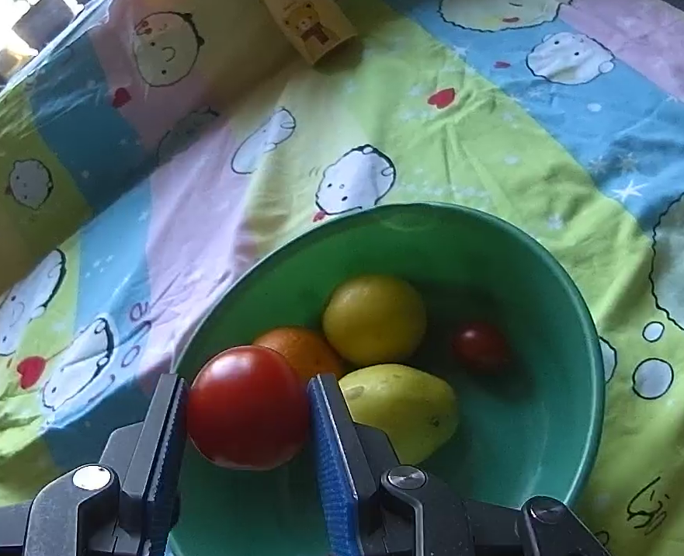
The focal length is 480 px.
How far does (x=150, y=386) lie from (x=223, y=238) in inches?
5.59

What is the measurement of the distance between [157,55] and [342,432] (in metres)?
0.550

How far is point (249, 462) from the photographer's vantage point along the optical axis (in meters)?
0.111

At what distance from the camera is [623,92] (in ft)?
1.028

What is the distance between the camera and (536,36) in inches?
15.43

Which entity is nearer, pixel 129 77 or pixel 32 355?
pixel 32 355

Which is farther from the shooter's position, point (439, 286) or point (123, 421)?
point (123, 421)

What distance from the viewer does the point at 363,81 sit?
44.4cm

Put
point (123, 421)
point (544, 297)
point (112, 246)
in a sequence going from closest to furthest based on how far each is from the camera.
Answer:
point (544, 297) < point (123, 421) < point (112, 246)

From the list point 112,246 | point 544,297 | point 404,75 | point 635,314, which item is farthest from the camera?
point 112,246

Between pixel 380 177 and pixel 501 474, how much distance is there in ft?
0.759

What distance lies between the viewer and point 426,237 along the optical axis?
246 mm

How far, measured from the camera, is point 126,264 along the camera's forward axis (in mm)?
451

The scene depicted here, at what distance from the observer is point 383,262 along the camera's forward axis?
0.870 feet

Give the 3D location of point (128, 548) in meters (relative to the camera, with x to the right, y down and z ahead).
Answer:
(-0.033, 0.045, 0.064)

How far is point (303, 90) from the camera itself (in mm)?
474

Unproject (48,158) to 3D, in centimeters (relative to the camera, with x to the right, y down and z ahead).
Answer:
(-39.3, -16.4, 54.9)

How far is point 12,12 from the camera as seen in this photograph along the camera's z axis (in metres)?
0.947

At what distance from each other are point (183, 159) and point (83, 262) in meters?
0.173

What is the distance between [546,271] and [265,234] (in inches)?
9.47

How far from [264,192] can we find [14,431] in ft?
1.123

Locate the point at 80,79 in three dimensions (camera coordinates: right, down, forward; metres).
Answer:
(-0.333, -0.264, 0.522)

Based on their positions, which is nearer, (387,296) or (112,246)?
(387,296)
